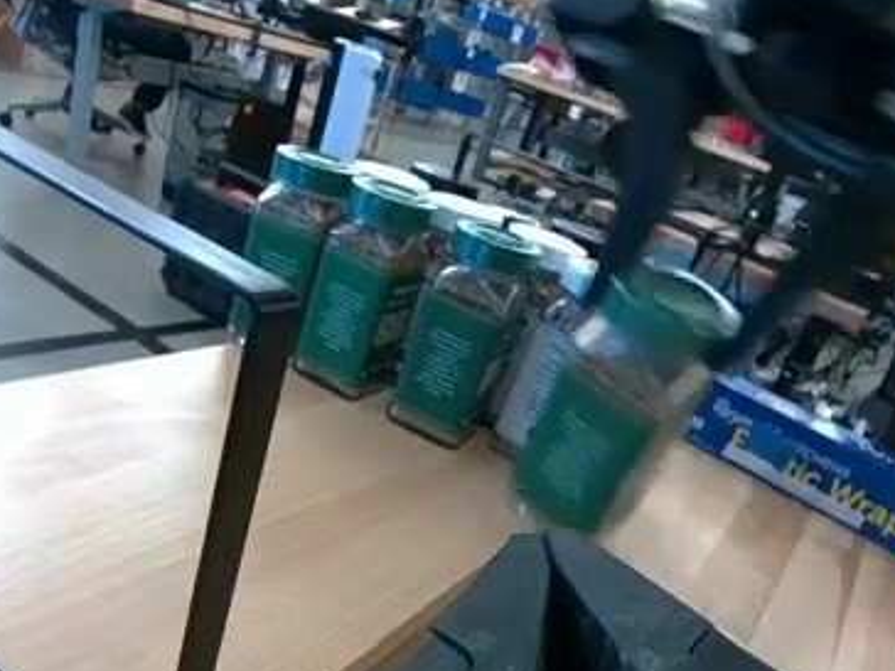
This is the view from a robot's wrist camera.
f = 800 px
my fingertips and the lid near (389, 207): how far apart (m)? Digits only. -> 0.304
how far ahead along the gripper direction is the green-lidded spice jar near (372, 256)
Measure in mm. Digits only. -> 297
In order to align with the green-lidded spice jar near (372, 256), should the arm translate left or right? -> left
